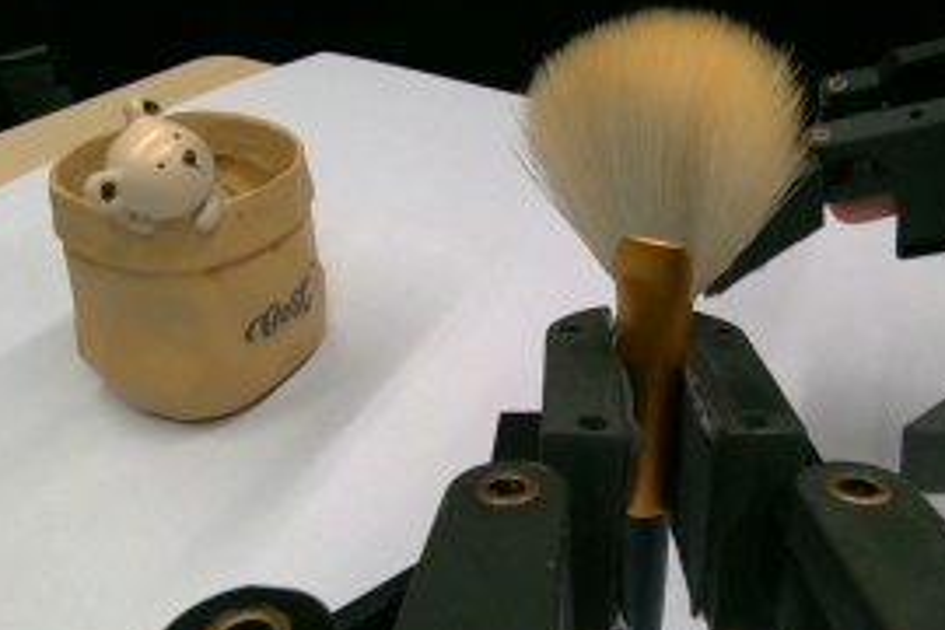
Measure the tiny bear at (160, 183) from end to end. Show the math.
True size: about 3.3 cm
Edges: (134, 230), (191, 130)
Apparent size = sqrt((191 - 134)^2 + (230 - 130)^2) = 115 px
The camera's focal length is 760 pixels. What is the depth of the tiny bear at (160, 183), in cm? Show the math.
Depth = focal length * true size / apparent size = 760 * 3.3 / 115 = 21.8 cm
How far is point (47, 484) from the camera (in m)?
0.234
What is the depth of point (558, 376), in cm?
9.4
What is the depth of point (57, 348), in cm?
28.1
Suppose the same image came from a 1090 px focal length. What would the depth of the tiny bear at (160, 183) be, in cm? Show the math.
Depth = focal length * true size / apparent size = 1090 * 3.3 / 115 = 31.3 cm
